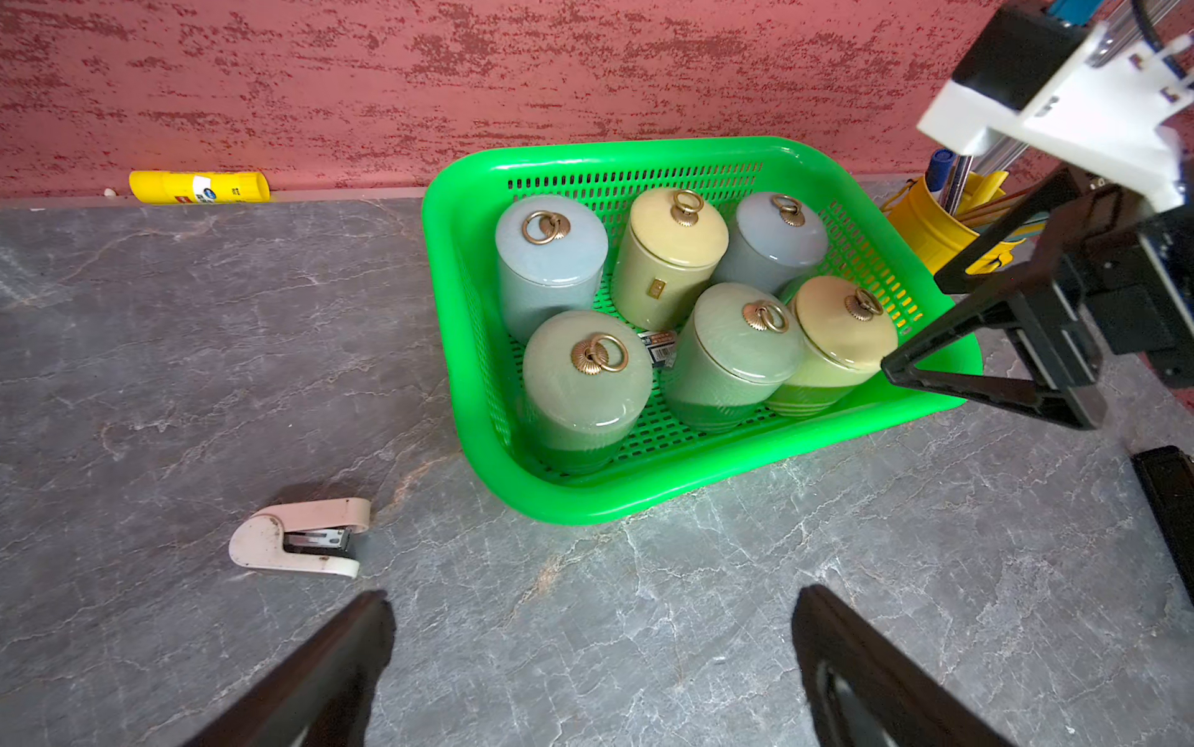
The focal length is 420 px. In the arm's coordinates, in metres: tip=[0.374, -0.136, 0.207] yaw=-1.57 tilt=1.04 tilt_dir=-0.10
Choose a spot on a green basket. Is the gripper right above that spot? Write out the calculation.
Green basket: pixel (479, 198)
Going straight down, the gripper lands at: (537, 636)
Error right in the picture ~ -0.067 m
Error up in the picture ~ 0.264 m
Picture right, in the arm's axes = (cos(yaw), sin(yaw)) = (cos(-1.57), sin(-1.57)) = (0.001, -1.000)
Picture up, in the arm's axes = (-sin(yaw), cos(yaw)) = (1.000, 0.001)
Move = error right * picture right + error up * picture up = -0.067 * (0.001, -1.000) + 0.264 * (1.000, 0.001) = (0.264, 0.067) m
Goal = tip + move = (0.374, -0.136) + (0.264, 0.067) = (0.638, -0.069) m
Distance to move = sqrt(0.264**2 + 0.067**2) = 0.272 m
Lined up (within 0.02 m)? 0.272 >= 0.02, so no
